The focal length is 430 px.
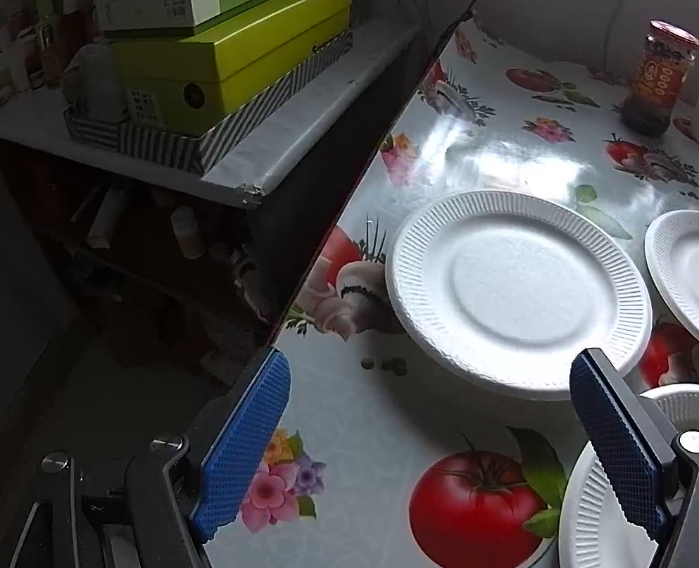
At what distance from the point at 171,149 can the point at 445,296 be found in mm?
266

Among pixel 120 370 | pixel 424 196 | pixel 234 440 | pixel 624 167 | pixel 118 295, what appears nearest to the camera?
pixel 234 440

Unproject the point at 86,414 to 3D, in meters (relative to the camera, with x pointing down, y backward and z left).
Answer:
(0.317, -0.858, 0.635)

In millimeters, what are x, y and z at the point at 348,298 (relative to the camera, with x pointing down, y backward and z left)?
(9, -265, 1)

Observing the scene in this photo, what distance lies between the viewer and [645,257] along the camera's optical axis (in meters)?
0.264

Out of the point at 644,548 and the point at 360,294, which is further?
the point at 360,294

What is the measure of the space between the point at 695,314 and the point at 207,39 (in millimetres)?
435

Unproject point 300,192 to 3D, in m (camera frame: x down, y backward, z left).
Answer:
(-0.094, -0.445, 0.053)

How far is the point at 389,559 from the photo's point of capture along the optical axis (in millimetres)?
173

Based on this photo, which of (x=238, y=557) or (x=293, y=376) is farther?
(x=293, y=376)

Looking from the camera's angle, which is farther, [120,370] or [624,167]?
[120,370]

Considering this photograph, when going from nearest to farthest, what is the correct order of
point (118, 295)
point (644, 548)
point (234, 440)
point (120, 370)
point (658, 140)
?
point (234, 440), point (644, 548), point (658, 140), point (118, 295), point (120, 370)

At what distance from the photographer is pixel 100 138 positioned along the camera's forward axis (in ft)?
1.253

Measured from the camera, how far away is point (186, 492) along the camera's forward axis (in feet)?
0.241

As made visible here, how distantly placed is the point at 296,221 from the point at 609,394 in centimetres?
40.9

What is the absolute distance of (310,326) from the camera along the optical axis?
9.80 inches

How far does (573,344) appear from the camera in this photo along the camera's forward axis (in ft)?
0.755

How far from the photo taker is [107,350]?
0.963m

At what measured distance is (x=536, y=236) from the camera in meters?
0.294

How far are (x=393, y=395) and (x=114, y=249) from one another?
0.641 m

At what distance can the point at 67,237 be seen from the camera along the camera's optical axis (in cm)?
69.3

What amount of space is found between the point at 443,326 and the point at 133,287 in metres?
0.765

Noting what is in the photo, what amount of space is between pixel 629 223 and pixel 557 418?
7.76 inches
